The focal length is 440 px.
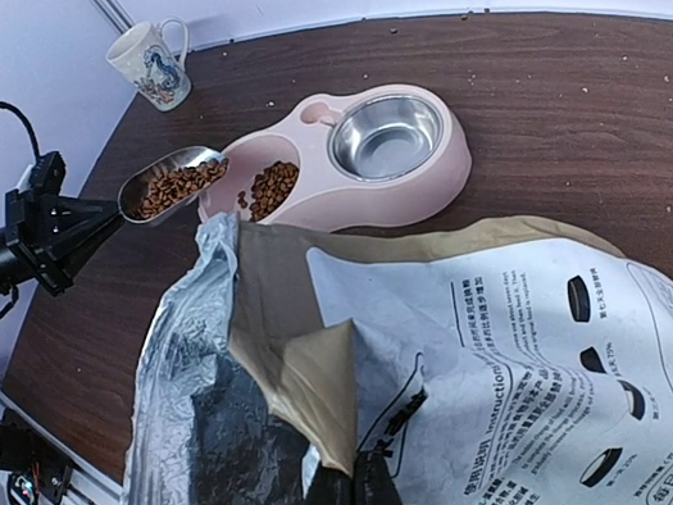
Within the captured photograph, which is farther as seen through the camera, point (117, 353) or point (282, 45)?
point (282, 45)

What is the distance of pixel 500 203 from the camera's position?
39.6 cm

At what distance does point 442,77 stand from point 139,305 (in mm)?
471

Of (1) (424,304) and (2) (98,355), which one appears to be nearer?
(1) (424,304)

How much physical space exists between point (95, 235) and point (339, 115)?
0.913 ft

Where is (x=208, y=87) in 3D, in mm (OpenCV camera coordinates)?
(-216, -273, 671)

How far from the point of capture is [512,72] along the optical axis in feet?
1.52

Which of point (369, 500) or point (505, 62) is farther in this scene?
point (505, 62)

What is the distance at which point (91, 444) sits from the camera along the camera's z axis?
1.433 ft

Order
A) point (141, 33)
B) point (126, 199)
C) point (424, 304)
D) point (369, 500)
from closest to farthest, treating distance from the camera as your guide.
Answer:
point (369, 500)
point (424, 304)
point (126, 199)
point (141, 33)

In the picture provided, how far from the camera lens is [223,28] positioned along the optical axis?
72.4cm

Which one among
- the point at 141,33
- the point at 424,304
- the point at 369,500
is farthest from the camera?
the point at 141,33

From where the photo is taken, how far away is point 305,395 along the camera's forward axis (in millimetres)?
93

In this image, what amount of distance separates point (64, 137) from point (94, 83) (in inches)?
5.02

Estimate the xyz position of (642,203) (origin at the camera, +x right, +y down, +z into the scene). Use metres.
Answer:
(0.290, -0.044, 0.340)

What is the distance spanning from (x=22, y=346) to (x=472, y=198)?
2.263ft

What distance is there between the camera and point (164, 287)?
19.71 inches

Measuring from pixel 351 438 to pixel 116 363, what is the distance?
0.49 metres

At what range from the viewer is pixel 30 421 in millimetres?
490

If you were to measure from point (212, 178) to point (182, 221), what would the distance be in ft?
0.54

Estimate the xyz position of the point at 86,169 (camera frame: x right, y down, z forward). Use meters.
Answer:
(-0.484, -0.155, 0.736)

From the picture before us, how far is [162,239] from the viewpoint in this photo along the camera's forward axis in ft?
1.77

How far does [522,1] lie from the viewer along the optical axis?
51.4 centimetres
